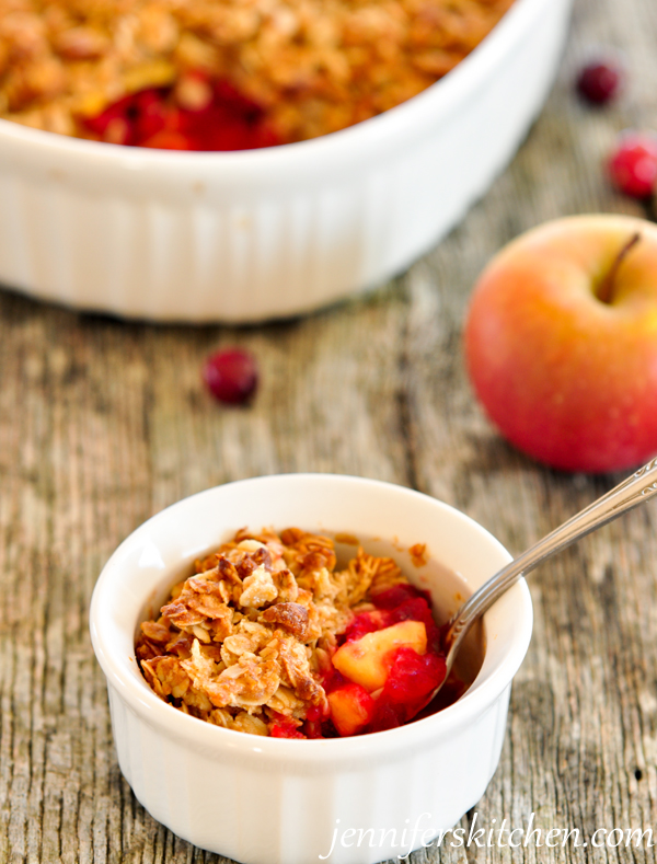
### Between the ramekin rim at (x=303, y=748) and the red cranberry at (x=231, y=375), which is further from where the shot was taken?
the red cranberry

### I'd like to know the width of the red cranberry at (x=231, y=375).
1.5 centimetres

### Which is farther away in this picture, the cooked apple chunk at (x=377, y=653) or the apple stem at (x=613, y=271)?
the apple stem

